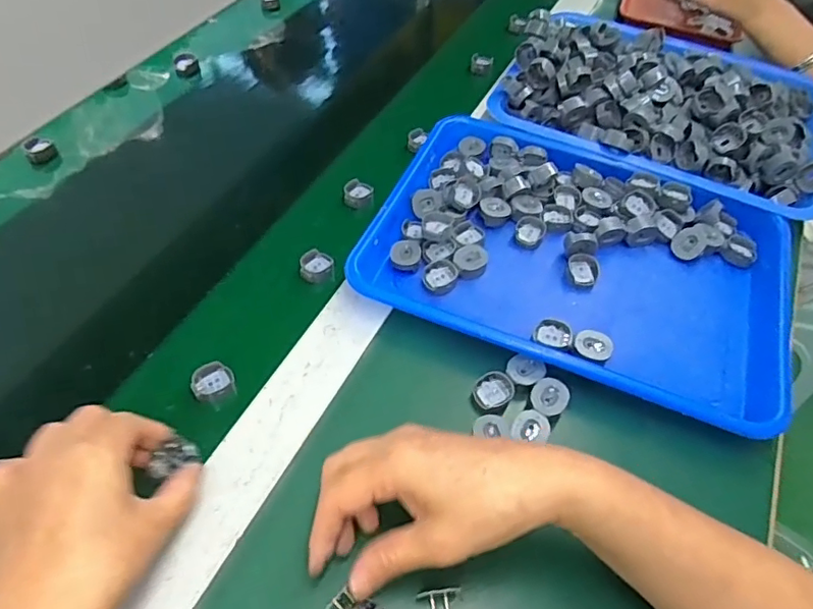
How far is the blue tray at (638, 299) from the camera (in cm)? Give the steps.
Edge pixels: (356, 243), (793, 403)
True size: about 39.5 cm
Size in the image = sqrt((793 - 356)^2 + (403 - 243)^2) = 465 px
Focal length: about 570 px
Distance = focal length * true size / size in the image = 570 * 39.5 / 465 = 48.4 cm
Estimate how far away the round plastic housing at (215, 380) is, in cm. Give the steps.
Edge pixels: (190, 387), (233, 373)
True size: about 3.4 cm
Size in the image = sqrt((233 - 190)^2 + (387 - 373)^2) = 45 px
Distance = focal length * true size / size in the image = 570 * 3.4 / 45 = 43.1 cm
